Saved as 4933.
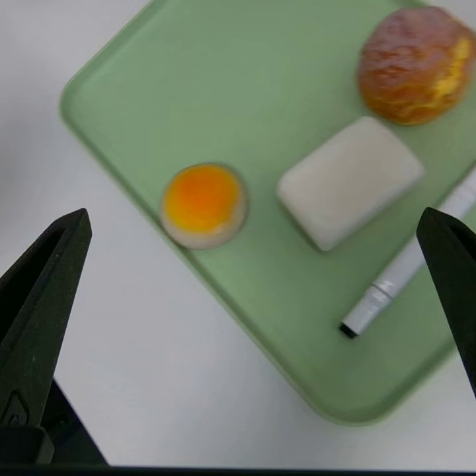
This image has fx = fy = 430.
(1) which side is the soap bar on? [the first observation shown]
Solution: Right
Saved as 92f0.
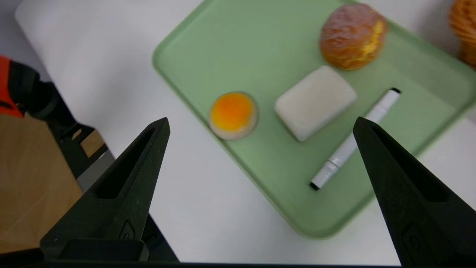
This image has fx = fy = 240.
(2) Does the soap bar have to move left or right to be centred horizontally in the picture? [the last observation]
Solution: Left
